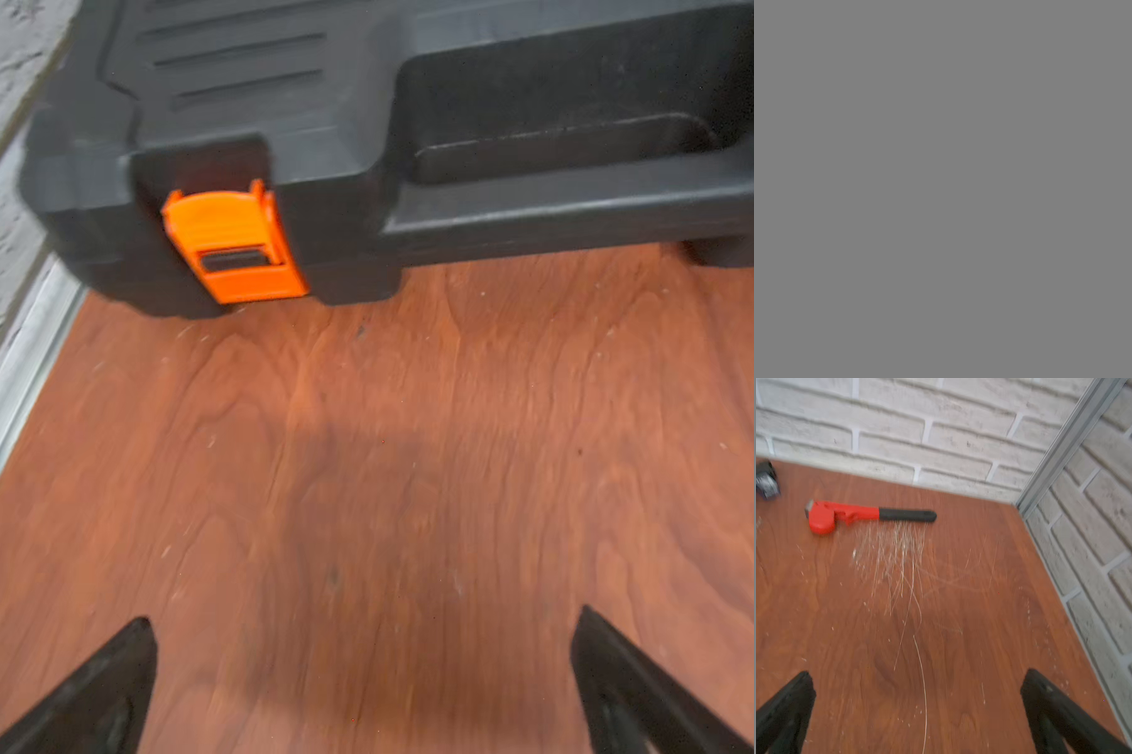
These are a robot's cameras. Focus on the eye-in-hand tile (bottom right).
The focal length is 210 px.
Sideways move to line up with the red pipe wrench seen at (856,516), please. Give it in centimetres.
left 9.7 centimetres

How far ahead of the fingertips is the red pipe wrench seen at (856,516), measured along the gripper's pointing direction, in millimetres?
~279 millimetres

